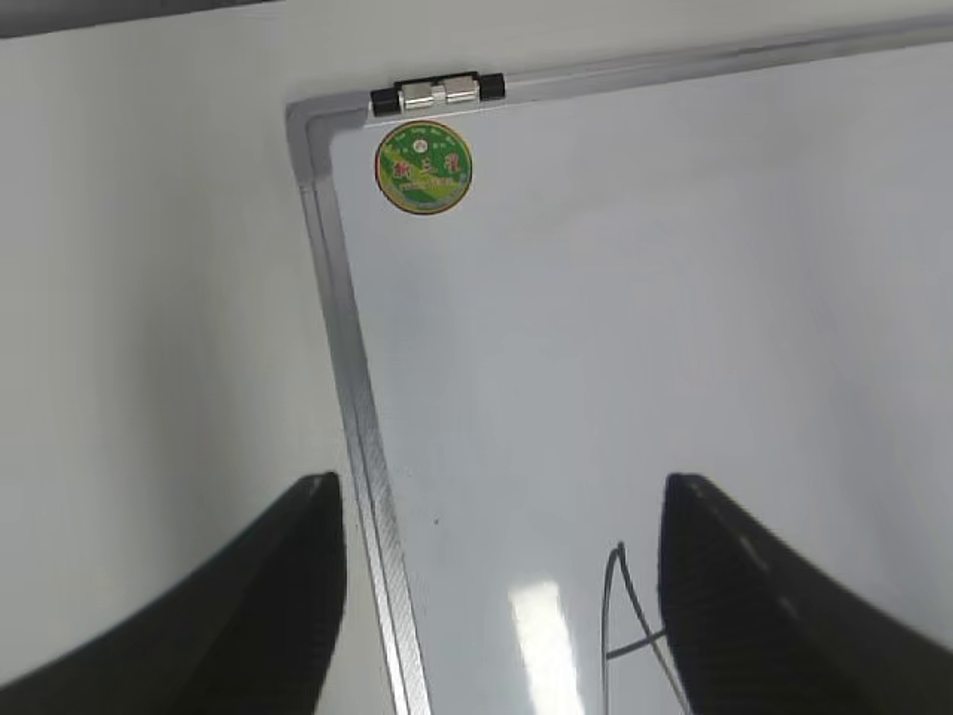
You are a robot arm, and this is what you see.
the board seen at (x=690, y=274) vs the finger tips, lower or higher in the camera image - higher
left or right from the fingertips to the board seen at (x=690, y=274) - right
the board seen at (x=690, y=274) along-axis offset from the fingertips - 12.1 inches
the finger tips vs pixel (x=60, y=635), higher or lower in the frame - higher
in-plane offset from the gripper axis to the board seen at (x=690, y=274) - 4.6 inches right, 1.7 inches down
